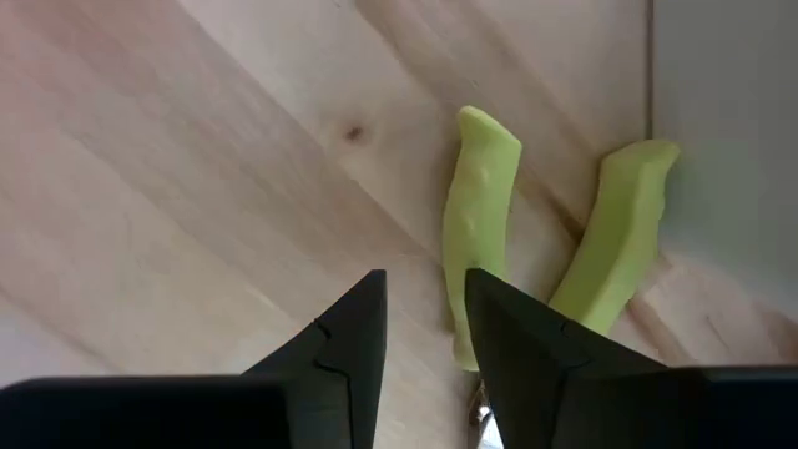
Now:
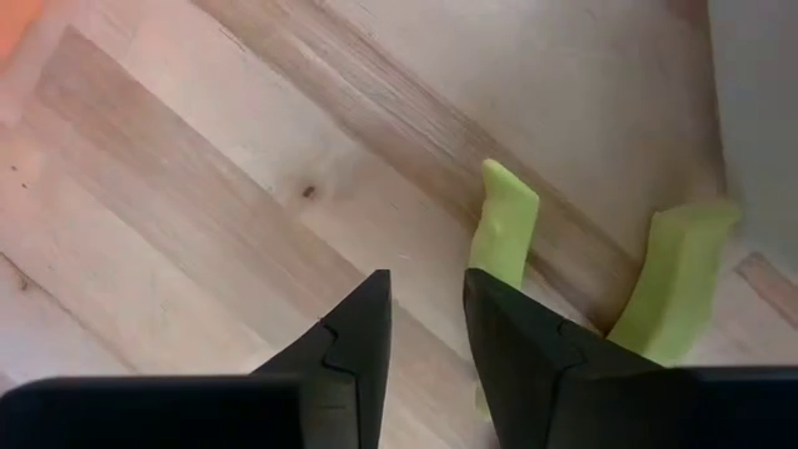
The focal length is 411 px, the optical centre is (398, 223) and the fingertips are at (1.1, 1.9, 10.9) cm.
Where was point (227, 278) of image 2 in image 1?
[235, 231]
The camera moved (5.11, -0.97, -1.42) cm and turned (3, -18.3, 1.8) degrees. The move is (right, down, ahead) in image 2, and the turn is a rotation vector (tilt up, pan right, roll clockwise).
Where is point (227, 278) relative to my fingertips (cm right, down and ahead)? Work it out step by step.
Match in image 1: (235, 231)
Lens distortion: small
With the camera's turn undone = (235, 231) rotated by (-3, 18.3, -1.8) degrees = (374, 254)
Parallax in x = 374 − 227 = 147 px
Pixels from centre = 374 − 398 = -24 px
Depth = (focal length × move right − pixels from centre × move ahead) ÷ parallax = (411 × 5.11 − (-24) × (-1.42)) ÷ 147 = (2100.21 − 34.08) ÷ 147 = 2066.13 ÷ 147 = 14.1 cm
Right of the camera = (x − centre x) × depth ÷ focal length = (227 − 398) × 14.1 ÷ 411 = -5.9 cm
Down from the camera = (y − centre y) × depth ÷ focal length = (278 − 223) × 14.1 ÷ 411 = 1.9 cm
Offset = (right, down, depth) − fingertips = (-5.9, 1.9, 14.1) − (1.1, 1.9, 10.9) = (-7.0, 0.0, 3.2) cm
Between the fingers? no
